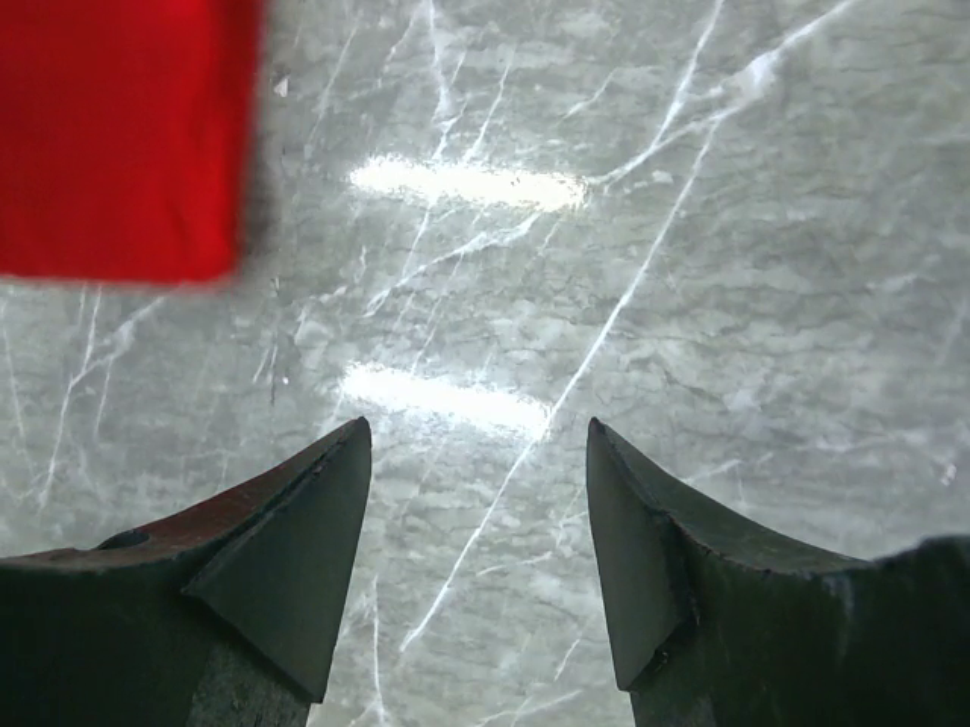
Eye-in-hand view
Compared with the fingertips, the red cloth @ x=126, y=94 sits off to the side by 19.7 centimeters left.
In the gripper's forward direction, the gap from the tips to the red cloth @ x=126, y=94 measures 23.1 centimeters.
